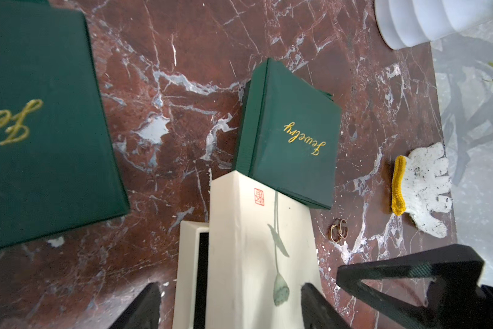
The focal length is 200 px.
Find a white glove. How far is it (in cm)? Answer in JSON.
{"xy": [418, 184], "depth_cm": 31.6}
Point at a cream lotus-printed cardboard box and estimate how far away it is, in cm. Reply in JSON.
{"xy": [263, 262], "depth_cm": 10.4}
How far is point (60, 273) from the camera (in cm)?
10.7
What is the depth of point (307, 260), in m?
0.140
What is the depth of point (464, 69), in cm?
41.8
